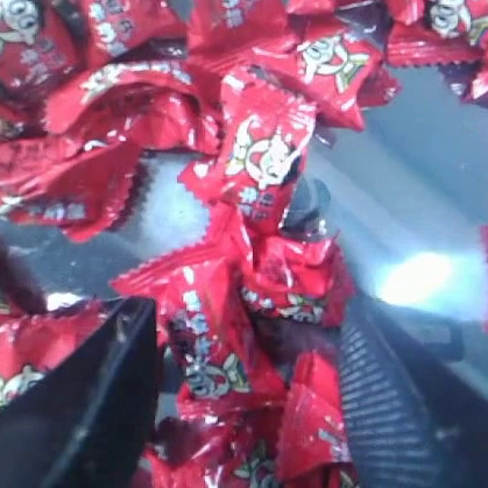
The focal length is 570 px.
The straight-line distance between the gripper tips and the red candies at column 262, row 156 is 1.5 in.
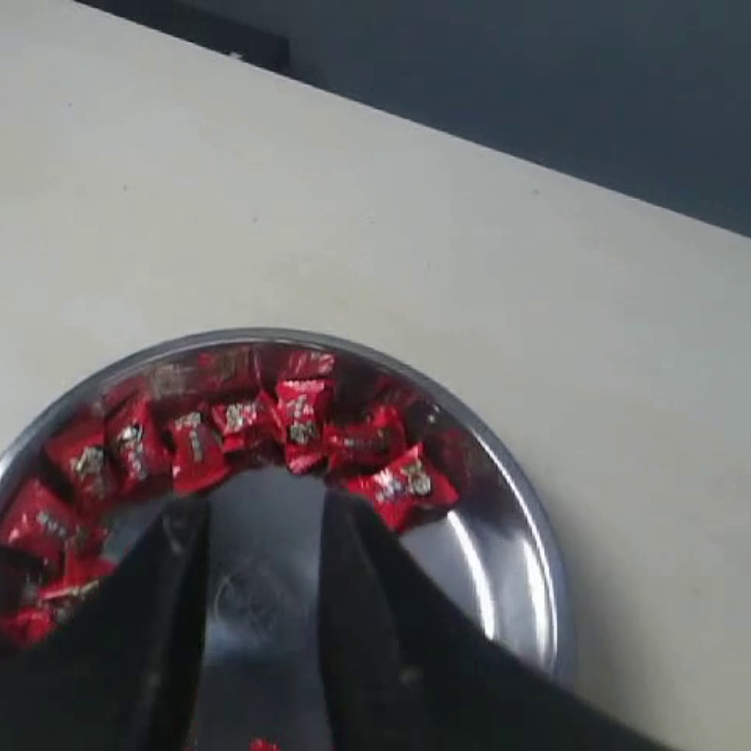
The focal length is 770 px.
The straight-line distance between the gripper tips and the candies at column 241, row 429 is 9.2 in.
